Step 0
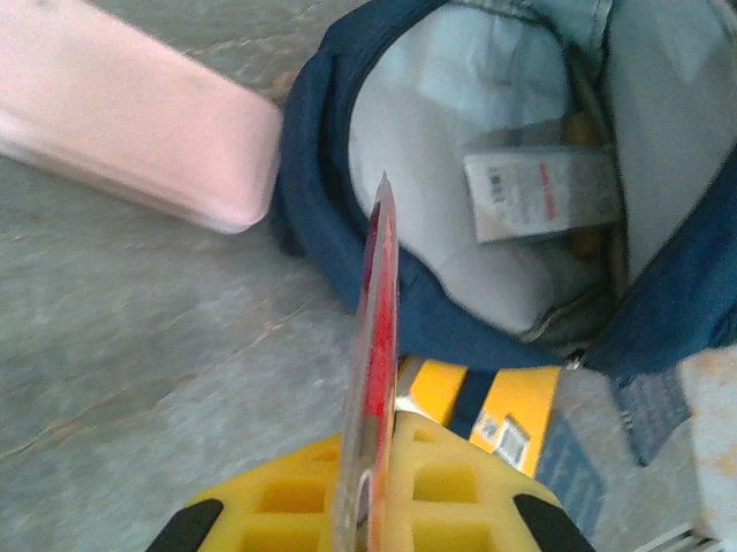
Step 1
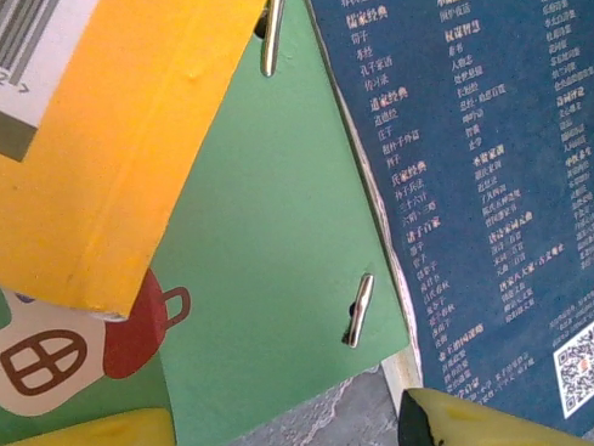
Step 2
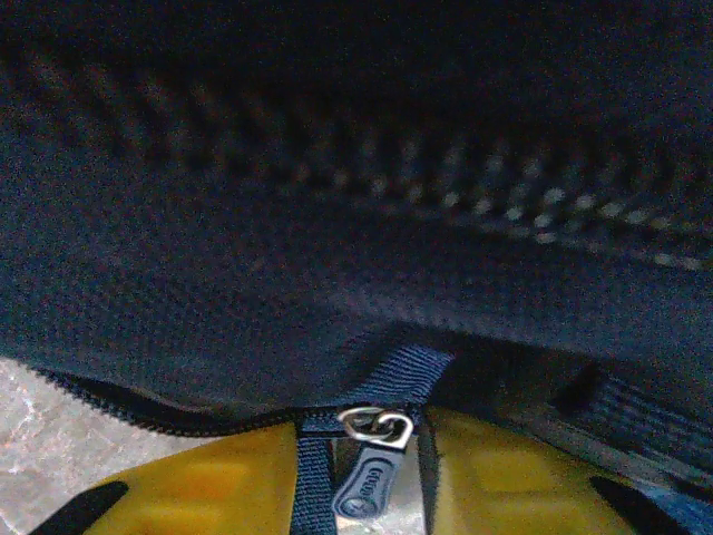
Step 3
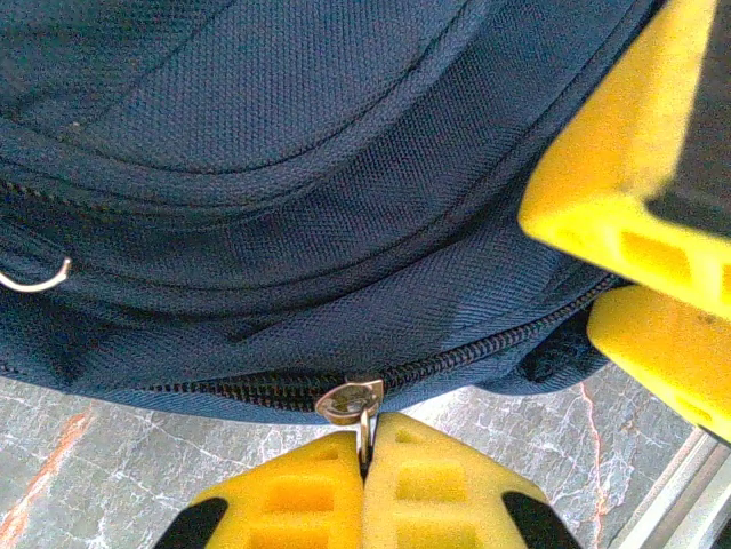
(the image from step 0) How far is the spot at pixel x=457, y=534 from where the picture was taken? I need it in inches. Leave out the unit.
2.3

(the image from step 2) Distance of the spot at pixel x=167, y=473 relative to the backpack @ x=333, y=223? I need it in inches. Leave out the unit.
2.0

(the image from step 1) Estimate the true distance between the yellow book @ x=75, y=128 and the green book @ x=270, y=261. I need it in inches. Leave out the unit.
1.8

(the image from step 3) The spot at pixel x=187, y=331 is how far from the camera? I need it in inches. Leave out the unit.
3.5

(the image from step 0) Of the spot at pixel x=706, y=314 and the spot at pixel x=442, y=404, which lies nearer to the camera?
spot at pixel x=706, y=314

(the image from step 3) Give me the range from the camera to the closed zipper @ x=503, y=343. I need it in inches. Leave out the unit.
3.9

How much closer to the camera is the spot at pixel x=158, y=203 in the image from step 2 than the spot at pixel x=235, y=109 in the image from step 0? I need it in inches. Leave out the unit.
9.2

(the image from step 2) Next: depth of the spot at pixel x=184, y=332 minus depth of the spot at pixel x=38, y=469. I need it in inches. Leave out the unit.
-1.7

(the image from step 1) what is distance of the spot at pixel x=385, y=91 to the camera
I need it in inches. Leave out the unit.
4.0

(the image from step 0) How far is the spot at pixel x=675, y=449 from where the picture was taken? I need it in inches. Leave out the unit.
24.0

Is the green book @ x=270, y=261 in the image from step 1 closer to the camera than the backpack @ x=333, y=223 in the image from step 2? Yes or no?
no

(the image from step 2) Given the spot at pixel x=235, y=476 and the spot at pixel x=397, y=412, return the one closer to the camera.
spot at pixel x=235, y=476

